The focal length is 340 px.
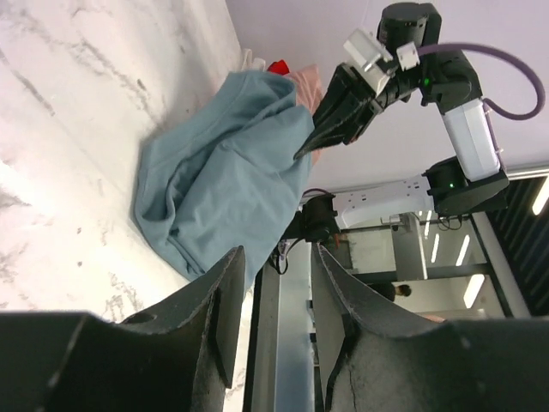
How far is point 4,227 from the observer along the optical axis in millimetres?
181

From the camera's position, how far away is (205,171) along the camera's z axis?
0.35 meters

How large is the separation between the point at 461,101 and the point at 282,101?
0.823 ft

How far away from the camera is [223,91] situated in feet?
1.29

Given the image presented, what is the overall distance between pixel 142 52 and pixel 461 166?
1.697 feet

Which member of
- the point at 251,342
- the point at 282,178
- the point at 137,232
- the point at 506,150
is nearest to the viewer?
the point at 137,232

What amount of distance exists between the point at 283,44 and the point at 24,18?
62.6cm

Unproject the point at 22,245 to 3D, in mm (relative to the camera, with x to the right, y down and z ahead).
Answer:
(-146, 22, 189)

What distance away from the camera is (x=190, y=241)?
333mm

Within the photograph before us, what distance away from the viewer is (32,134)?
0.20m

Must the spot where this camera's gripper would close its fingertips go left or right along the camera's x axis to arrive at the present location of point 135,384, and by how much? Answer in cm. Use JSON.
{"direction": "left", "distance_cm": 1.8}

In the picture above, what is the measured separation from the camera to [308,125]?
17.41 inches

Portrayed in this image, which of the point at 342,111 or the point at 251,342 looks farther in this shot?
the point at 251,342

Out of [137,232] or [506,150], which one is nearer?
[137,232]

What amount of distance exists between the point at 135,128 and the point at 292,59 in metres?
0.57

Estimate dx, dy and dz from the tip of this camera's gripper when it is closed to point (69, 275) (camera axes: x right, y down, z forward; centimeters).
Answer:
(-13.6, 2.6, 6.8)

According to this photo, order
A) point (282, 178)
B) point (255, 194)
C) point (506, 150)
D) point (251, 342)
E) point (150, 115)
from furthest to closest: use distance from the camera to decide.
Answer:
point (506, 150)
point (251, 342)
point (282, 178)
point (255, 194)
point (150, 115)

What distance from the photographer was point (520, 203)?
3.66 metres

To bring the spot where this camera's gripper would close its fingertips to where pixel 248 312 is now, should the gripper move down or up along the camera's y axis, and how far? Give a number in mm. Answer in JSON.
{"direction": "down", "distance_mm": 153}

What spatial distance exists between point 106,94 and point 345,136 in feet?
1.00

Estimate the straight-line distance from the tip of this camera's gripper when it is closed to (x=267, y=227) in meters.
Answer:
0.28

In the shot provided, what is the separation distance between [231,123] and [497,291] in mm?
4542

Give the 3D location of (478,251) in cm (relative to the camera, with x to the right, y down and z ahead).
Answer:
(254.5, 57.0, 427.2)

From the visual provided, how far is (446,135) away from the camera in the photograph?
929 millimetres

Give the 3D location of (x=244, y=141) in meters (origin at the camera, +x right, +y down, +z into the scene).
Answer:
(-0.042, -0.078, 0.396)

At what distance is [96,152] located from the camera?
0.837ft

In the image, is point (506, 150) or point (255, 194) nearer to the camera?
point (255, 194)
